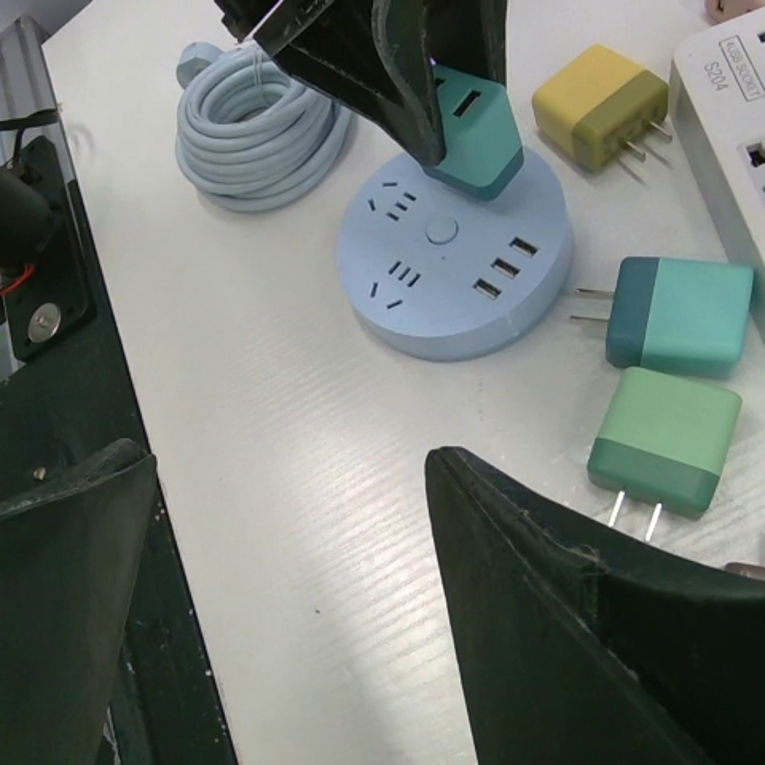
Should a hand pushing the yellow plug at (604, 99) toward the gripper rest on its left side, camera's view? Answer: No
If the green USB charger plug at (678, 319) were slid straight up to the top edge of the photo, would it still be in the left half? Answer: No
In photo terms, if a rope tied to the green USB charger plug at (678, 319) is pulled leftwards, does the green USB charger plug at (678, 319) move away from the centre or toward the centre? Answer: Toward the centre
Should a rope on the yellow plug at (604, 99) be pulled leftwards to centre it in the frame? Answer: Yes
